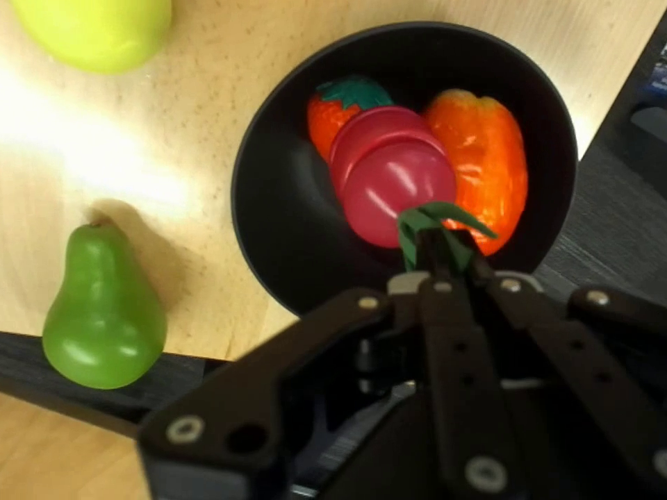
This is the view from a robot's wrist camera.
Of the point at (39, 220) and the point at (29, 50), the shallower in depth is the point at (29, 50).
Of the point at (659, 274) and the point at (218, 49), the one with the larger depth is the point at (659, 274).
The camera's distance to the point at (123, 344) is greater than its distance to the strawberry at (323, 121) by 5 centimeters.
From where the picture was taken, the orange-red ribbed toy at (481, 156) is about 23 centimeters away.
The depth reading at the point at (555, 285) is 149 centimeters.
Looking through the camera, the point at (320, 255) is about 31 centimeters away.
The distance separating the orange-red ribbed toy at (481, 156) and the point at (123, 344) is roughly 22 centimeters.
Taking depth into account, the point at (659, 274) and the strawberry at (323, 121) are 161 centimeters apart.
